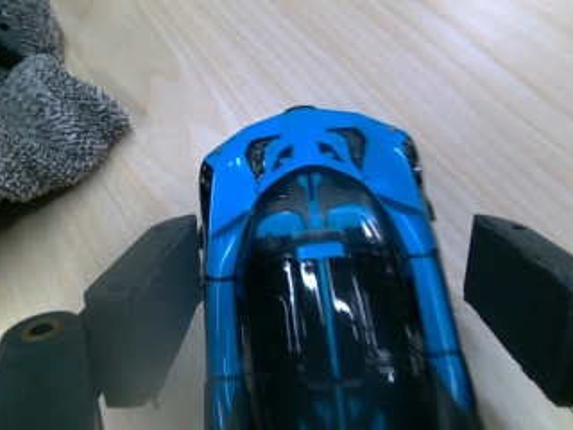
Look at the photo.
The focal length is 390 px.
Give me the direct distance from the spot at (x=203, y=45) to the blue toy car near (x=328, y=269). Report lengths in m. ~0.137m
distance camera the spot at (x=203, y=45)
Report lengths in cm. The depth is 18.1cm.
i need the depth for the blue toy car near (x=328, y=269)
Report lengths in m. Somewhere near 0.091m.
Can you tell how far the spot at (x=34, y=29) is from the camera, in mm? The spot at (x=34, y=29) sits about 176mm away.
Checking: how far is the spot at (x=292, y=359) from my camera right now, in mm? Somewhere near 85mm.
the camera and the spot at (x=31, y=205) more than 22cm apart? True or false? False.
